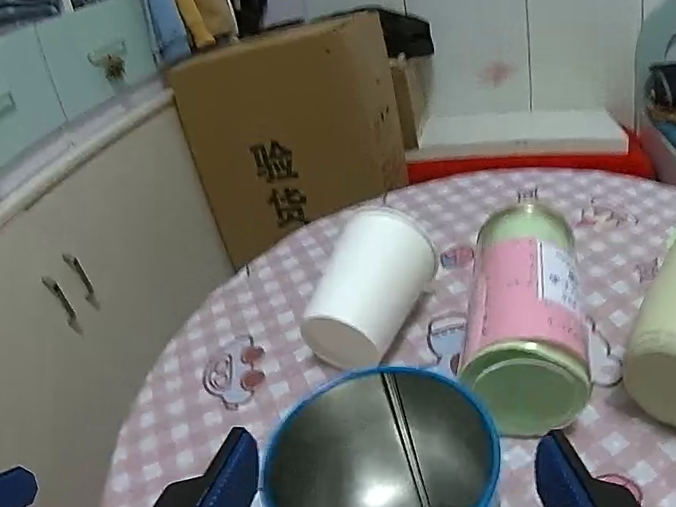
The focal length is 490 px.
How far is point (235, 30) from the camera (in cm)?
120.2
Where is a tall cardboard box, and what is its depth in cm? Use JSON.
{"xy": [289, 117], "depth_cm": 99.3}
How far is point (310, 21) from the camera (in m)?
1.467
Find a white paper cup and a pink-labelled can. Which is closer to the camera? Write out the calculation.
White paper cup: at (382, 265), depth ≈ 30.4 cm
Pink-labelled can: at (523, 362), depth ≈ 22.0 cm
Compare the depths: 22.0 < 30.4
Answer: pink-labelled can
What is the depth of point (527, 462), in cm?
24.1
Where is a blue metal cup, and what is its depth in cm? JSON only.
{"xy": [382, 470], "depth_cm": 14.9}
